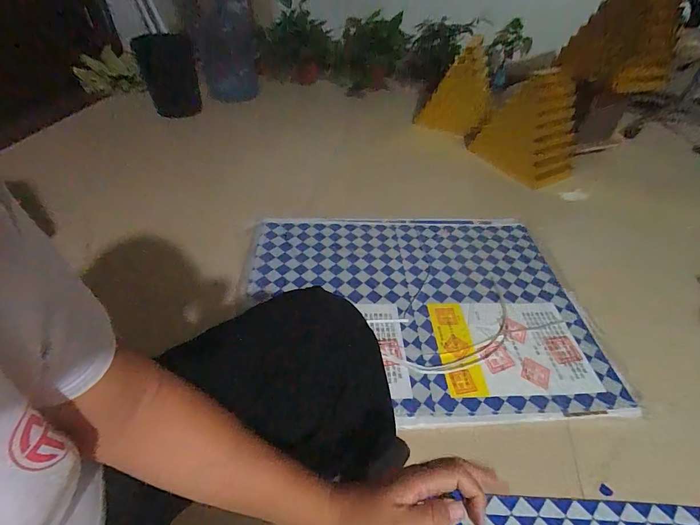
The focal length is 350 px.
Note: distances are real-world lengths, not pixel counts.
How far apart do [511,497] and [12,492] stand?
0.753 meters

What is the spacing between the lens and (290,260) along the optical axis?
1.060m

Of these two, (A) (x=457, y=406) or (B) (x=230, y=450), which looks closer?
(B) (x=230, y=450)

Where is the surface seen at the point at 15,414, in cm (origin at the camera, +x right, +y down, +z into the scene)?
(-18.0, 8.2, 19.1)

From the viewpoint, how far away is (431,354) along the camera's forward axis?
86.1 cm

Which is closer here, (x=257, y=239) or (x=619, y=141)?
(x=257, y=239)

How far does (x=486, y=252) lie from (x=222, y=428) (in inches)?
39.70

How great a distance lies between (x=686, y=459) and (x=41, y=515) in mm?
1084

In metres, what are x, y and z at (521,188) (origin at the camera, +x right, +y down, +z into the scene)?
(0.738, -0.321, 1.529)

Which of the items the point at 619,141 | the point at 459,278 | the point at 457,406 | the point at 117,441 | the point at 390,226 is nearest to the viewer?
the point at 117,441

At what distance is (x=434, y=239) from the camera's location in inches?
46.25

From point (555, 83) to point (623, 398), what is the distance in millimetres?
1049

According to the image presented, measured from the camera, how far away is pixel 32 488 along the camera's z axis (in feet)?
0.682

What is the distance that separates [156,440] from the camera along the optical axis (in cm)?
29.9

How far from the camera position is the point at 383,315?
933 mm

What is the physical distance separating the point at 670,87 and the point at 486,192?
2.611 ft

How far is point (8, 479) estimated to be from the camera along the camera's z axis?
0.195m

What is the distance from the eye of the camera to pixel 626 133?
1514mm

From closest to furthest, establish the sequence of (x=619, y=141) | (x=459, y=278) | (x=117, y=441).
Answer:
(x=117, y=441), (x=459, y=278), (x=619, y=141)

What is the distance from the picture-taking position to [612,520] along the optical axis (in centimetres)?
65.7

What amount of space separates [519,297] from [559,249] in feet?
2.277

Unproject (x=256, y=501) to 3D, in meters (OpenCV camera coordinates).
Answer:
(-0.081, 0.207, 0.307)

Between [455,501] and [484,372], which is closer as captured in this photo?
[455,501]
